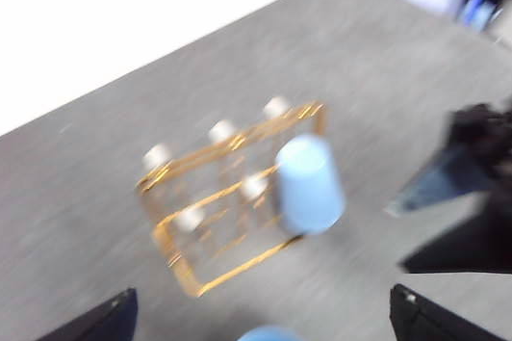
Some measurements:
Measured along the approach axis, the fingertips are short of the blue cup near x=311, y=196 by 382 millimeters.
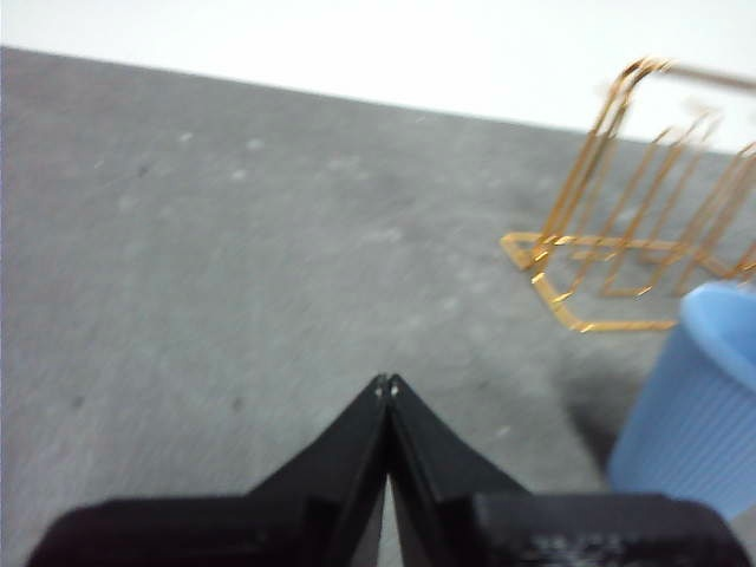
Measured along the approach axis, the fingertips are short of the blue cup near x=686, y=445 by 82 millimeters.
